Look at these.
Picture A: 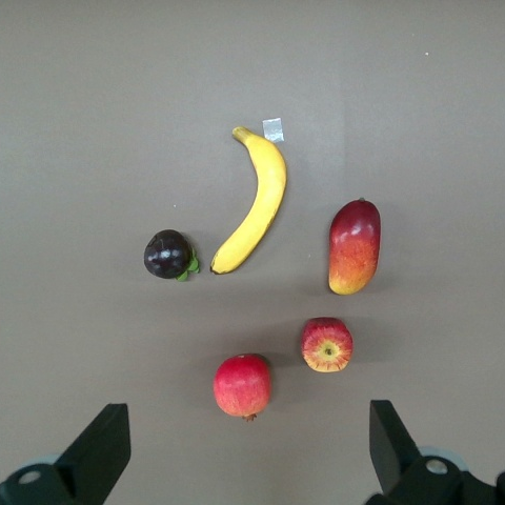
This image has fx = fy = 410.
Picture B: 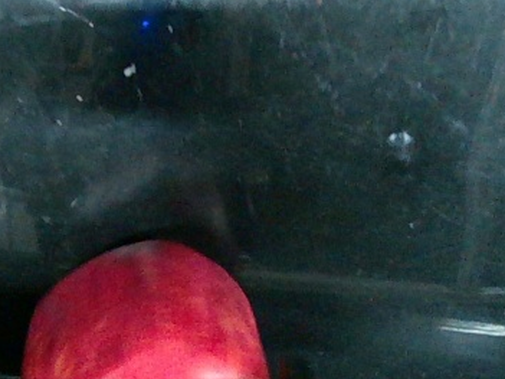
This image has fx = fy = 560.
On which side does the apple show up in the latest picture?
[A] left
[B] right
A
